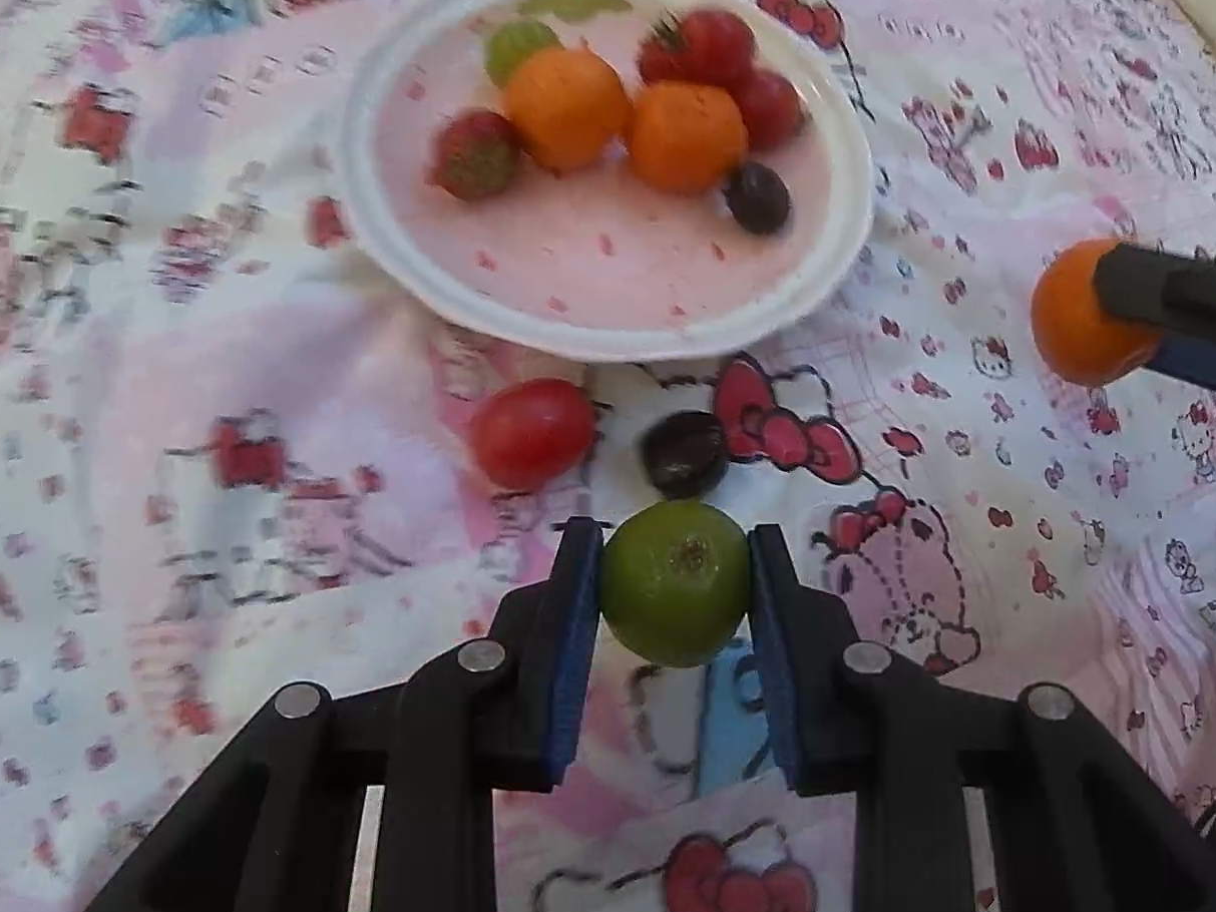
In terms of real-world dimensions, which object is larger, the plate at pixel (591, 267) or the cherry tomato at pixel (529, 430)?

The plate.

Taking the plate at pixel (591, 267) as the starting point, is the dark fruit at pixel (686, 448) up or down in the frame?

Down.

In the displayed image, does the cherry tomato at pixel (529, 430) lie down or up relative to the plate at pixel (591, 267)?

Down.

